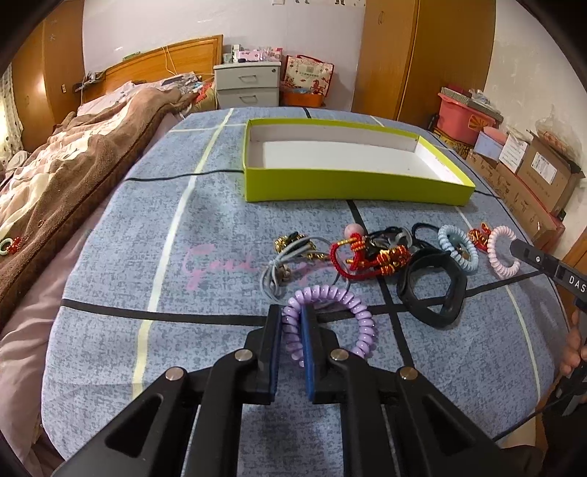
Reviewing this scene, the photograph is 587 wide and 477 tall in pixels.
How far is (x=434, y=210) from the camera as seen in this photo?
21.1 cm

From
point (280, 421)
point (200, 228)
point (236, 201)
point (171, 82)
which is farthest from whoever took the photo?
point (171, 82)

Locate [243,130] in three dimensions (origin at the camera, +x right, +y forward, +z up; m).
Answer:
(-0.073, 0.311, 0.191)

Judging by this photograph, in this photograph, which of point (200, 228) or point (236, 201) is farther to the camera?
point (236, 201)

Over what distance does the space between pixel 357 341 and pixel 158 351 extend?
0.114 m

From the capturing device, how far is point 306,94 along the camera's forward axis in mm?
1313

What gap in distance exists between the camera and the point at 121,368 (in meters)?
0.093

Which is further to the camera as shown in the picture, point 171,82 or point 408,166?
point 171,82

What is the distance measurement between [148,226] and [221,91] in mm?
1322

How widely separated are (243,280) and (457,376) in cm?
15.9

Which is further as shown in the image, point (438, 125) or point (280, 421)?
point (438, 125)

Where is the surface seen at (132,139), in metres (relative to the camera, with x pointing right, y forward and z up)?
(-0.469, 0.486, 0.338)

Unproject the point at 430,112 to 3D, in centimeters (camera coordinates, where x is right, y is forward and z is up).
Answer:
(74.1, 85.0, 74.2)

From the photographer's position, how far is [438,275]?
0.155 m

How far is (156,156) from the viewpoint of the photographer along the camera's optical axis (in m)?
0.251

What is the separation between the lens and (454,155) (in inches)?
13.87

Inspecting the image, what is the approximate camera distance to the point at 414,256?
0.477 ft

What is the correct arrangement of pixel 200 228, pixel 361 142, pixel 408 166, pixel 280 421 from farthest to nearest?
pixel 361 142, pixel 408 166, pixel 200 228, pixel 280 421

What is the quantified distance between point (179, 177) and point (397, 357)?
25.5cm

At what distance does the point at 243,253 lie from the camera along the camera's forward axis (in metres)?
0.158

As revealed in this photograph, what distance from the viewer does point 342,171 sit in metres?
0.176

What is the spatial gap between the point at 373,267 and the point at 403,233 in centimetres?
4.6

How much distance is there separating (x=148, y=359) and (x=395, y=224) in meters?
0.215
